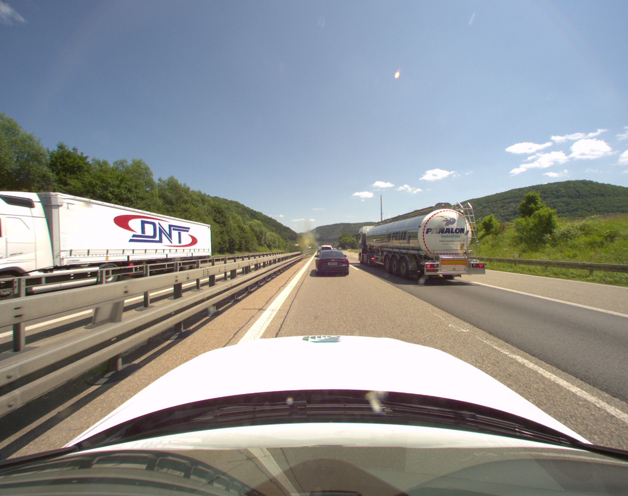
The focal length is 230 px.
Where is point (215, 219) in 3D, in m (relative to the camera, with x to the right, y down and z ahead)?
(-24.77, -6.45, 56.86)

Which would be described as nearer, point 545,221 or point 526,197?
point 545,221

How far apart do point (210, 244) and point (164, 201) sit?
32098mm

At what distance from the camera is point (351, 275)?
43.0ft

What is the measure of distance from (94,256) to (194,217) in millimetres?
36787

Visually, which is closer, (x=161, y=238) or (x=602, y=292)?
(x=602, y=292)

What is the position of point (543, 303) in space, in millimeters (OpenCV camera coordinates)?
(5803, 1457, 6071)

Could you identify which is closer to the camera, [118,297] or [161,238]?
[118,297]

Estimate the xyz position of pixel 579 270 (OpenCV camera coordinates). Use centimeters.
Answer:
(1221, 112, 1100)

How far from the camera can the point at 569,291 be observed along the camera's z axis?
7763 mm

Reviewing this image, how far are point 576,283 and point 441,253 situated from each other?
5.58 metres

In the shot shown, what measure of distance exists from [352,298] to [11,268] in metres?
8.10

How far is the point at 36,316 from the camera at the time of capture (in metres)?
1.94

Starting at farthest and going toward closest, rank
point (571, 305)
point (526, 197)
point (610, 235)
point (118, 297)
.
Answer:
1. point (526, 197)
2. point (610, 235)
3. point (571, 305)
4. point (118, 297)

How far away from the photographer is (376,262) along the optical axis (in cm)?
1794

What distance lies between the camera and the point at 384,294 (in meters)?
7.59

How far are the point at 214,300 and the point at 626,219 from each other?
23.7 meters

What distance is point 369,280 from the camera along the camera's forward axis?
10.7 metres

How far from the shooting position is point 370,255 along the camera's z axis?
18.6 meters

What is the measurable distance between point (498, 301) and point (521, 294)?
1.68m

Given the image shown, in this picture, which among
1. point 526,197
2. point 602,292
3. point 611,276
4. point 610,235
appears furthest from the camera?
point 526,197

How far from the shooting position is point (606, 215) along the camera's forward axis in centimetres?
1598

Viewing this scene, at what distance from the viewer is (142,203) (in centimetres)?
3013
